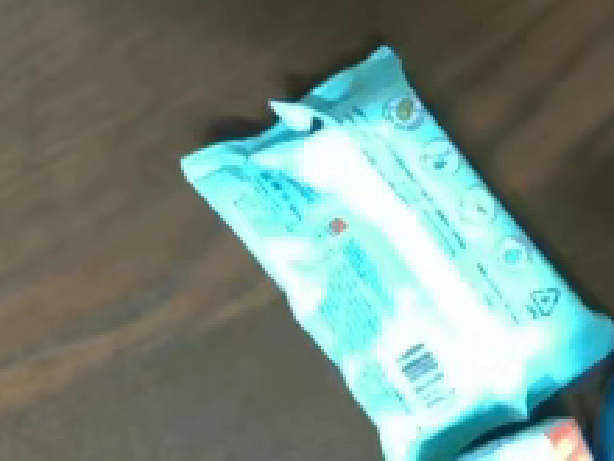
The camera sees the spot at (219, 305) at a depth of 13 inches.
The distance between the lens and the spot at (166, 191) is 13 inches.
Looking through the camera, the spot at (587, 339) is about 12 inches away.
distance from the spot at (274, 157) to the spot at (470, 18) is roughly 4 inches
